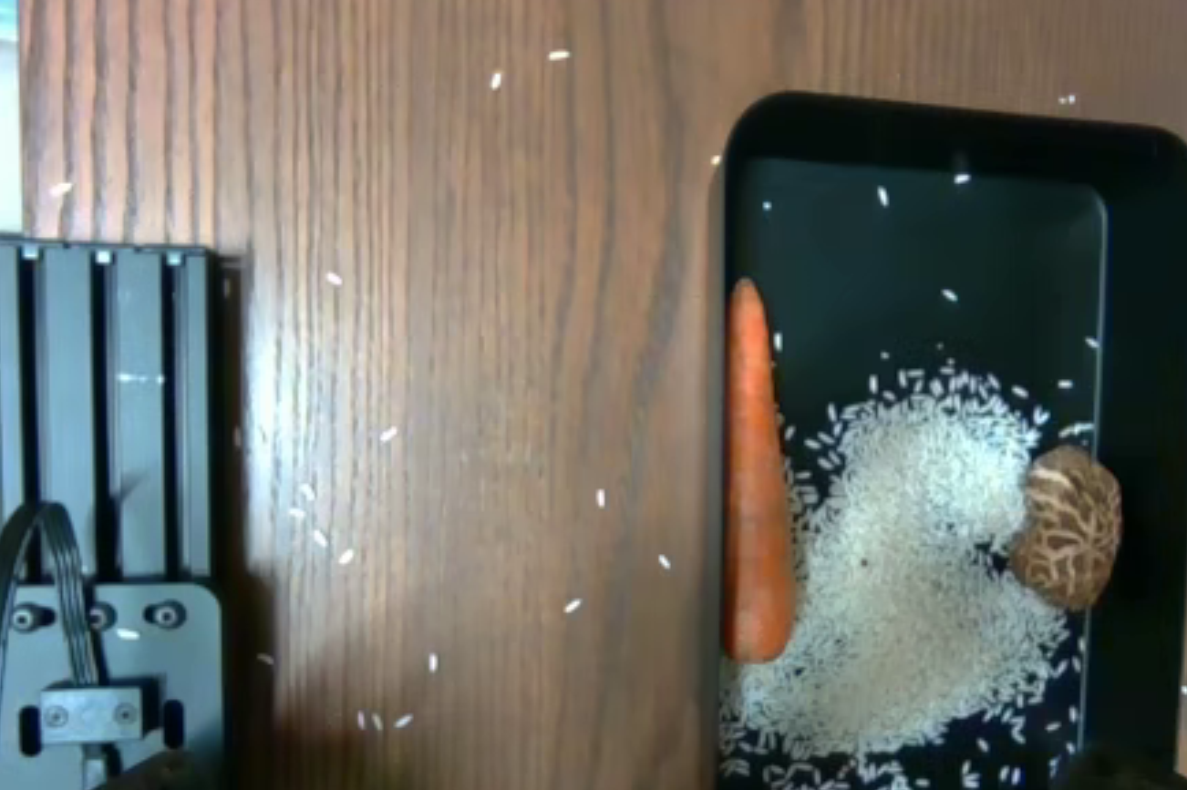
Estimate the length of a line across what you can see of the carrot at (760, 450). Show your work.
Real size ≈ 12.9 cm
Edges: (760, 296), (760, 660)
Apparent size = 660 − 296 = 364 px
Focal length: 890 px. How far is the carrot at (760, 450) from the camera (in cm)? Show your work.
Distance from the camera = focal length × real size / apparent size = 890 × 12.9 / 364 = 31.5 cm
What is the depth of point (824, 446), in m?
0.337
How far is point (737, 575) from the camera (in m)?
0.312
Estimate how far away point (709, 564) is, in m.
0.335
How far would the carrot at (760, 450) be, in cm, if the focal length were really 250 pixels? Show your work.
Distance from the camera = focal length × real size / apparent size = 250 × 12.9 / 364 = 8.9 cm
